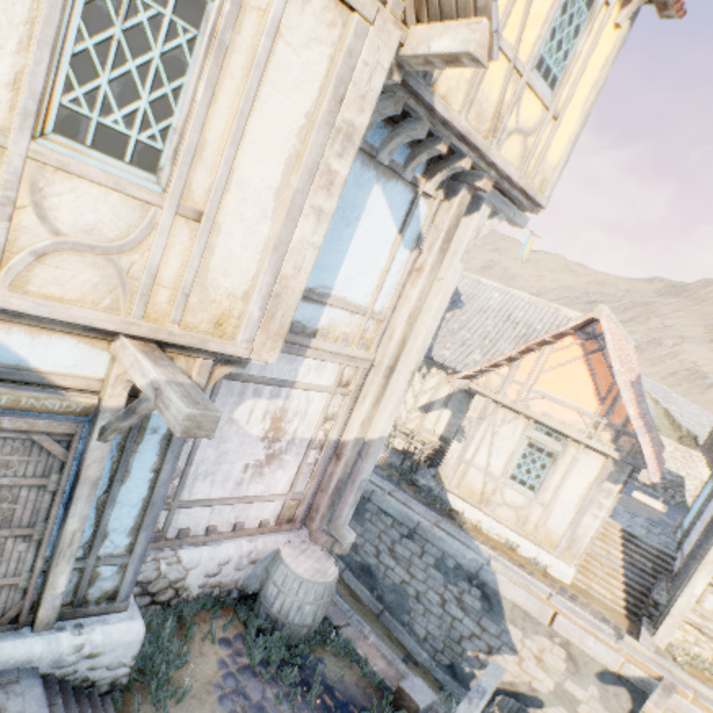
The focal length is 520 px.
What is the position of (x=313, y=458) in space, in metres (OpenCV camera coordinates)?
(-0.69, 1.57, 7.86)

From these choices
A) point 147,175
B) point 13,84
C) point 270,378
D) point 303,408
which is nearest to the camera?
point 13,84

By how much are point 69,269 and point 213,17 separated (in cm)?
195

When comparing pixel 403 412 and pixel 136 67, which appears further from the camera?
pixel 403 412

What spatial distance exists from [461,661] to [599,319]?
8617mm

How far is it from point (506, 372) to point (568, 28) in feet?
28.3

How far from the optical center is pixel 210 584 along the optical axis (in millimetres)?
7031

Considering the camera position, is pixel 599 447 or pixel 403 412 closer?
pixel 599 447

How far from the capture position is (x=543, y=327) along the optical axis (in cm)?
1773

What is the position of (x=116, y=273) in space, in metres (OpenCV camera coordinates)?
(-1.77, -0.60, 3.73)

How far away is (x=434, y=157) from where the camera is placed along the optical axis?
706 cm

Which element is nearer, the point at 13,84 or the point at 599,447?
the point at 13,84

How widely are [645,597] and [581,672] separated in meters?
3.12

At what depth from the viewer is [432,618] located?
1287 cm

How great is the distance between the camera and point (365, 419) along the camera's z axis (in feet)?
26.4

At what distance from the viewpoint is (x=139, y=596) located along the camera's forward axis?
244 inches

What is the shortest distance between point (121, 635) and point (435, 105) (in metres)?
6.41

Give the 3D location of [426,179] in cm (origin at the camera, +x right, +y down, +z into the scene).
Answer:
(87, -230, 711)

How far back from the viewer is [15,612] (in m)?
4.33

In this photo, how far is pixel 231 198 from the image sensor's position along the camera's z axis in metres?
4.09

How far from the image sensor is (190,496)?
6.43 metres

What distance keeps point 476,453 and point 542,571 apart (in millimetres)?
3294

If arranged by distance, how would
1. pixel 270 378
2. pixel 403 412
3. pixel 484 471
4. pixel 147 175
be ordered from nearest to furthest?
1. pixel 147 175
2. pixel 270 378
3. pixel 484 471
4. pixel 403 412
